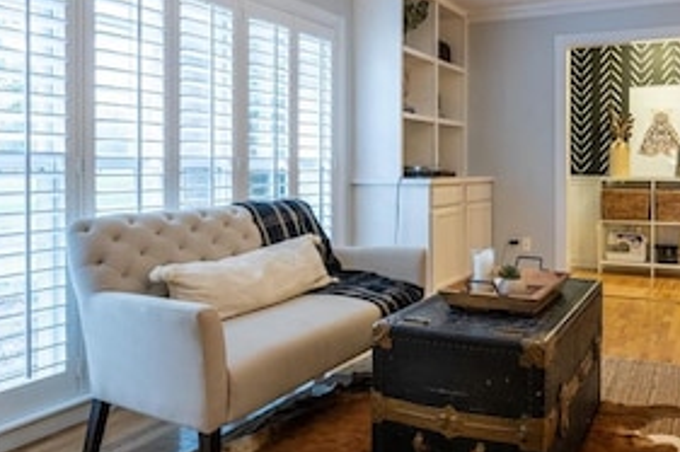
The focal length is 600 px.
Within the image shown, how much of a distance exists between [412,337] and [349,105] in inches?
106

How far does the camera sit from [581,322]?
1964 millimetres

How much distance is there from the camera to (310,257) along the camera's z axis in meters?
2.88

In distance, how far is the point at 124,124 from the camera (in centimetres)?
281

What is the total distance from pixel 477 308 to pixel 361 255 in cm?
123

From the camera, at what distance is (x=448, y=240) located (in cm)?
429

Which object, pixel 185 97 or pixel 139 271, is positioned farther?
pixel 185 97

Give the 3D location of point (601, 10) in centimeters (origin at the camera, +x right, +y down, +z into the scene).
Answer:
(205, -168, 424)

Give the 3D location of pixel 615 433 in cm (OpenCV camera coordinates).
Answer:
(107, 80, 219)

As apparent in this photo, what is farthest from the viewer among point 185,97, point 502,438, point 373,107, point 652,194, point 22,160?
point 652,194

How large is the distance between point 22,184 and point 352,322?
1310 millimetres

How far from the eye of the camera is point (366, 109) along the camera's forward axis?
4.19m

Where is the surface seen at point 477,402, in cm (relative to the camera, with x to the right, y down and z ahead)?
(41, 50, 171)

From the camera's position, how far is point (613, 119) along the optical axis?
552 centimetres

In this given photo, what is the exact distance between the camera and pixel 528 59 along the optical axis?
463 cm

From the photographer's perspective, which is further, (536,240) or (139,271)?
(536,240)

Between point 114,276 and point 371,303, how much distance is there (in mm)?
972

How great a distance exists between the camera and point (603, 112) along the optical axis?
560 centimetres

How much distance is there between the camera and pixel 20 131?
8.13 ft

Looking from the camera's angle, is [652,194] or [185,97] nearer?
[185,97]

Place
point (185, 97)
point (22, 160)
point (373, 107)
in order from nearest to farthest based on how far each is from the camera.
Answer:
point (22, 160)
point (185, 97)
point (373, 107)

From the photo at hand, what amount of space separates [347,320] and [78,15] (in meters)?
1.62

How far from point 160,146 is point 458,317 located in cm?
172
